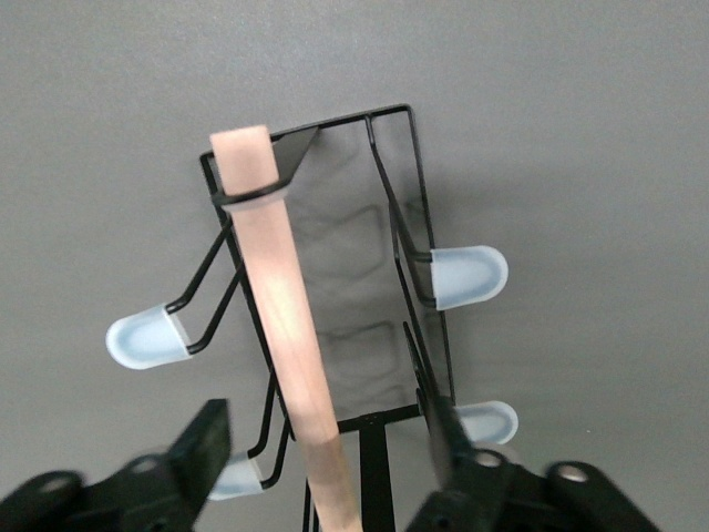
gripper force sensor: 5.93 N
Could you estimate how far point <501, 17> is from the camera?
24.6 cm
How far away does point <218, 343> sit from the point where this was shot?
31.4 cm
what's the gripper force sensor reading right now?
the gripper force sensor reads 5.93 N.
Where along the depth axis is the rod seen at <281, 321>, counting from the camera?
11.2 cm
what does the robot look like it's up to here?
it seems to be putting a rod into a black wire rack or taking it out.
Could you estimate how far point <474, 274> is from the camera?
13.7 cm
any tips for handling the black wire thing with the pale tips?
grip it gently by the frame so the thin wires don't bend and the prongs don't snag.
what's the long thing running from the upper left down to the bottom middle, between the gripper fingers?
it's a plain, light-coloured rod that looks like wood.
